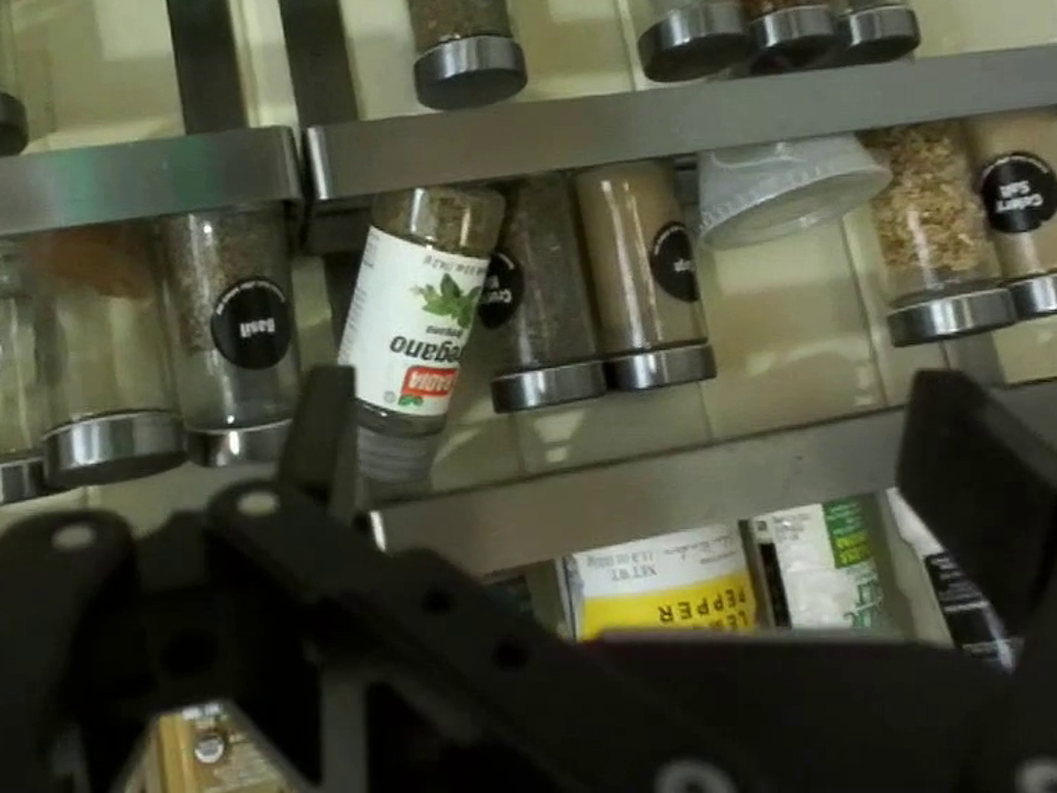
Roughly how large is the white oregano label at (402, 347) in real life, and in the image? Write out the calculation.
Physical span: about 5.6 cm
Edge pixels: (387, 408), (429, 249)
Apparent span = sqrt((429 - 387)^2 + (408 - 249)^2) = 164 px
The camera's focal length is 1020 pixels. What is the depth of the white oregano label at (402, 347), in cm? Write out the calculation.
Depth = focal length * physical span / apparent span = 1020 * 5.6 / 164 = 34.8 cm
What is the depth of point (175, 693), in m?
0.116
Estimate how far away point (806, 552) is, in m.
0.356
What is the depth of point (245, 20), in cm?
42.4
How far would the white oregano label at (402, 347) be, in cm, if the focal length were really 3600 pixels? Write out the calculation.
Depth = focal length * physical span / apparent span = 3600 * 5.6 / 164 = 122.9 cm
